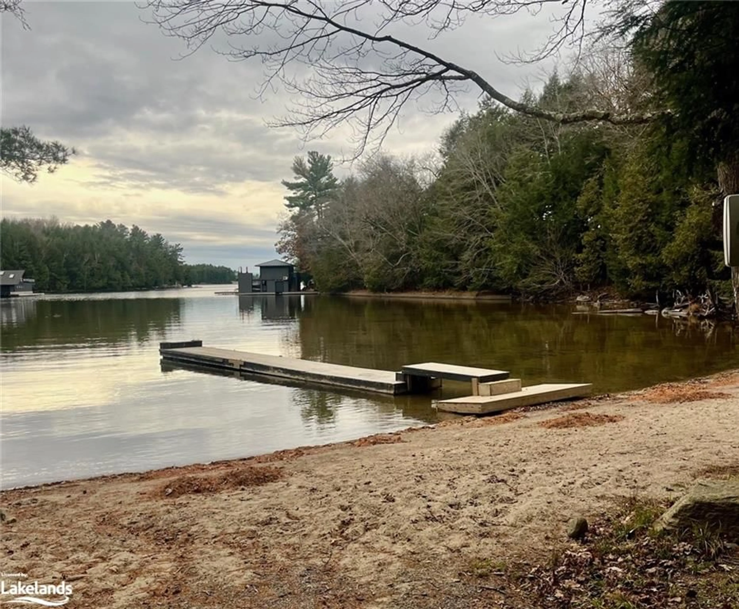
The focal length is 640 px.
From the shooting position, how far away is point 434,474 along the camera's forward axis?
195 inches

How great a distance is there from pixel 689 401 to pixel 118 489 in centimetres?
668

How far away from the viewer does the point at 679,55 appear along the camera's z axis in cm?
365

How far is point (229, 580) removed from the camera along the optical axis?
308cm

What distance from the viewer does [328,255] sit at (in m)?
57.6

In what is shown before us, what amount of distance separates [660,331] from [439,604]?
1886 centimetres

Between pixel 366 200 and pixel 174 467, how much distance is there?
4394 centimetres

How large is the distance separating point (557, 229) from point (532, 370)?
2446 centimetres

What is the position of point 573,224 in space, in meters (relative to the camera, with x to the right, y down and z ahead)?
(11.09, -4.35, 34.94)

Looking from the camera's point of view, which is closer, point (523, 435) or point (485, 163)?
point (523, 435)

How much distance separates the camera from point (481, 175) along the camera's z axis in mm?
40719

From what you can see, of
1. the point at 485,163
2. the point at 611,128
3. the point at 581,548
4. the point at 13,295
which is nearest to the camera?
the point at 581,548

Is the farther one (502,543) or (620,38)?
(620,38)

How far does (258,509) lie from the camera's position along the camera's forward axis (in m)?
4.34

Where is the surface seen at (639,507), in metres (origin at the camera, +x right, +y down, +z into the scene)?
(1.54, 1.15, 3.65)

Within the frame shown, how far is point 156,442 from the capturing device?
7910 mm

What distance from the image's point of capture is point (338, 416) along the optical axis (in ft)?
30.7

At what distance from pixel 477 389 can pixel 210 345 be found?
36.6ft

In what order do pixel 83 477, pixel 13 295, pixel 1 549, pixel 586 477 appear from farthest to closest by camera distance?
1. pixel 13 295
2. pixel 83 477
3. pixel 586 477
4. pixel 1 549

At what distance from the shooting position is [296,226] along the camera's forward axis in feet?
221

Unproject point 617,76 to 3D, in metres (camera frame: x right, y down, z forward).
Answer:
(7.96, -7.33, 20.59)

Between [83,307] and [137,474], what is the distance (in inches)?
1490

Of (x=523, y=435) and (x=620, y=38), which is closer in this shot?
(x=620, y=38)
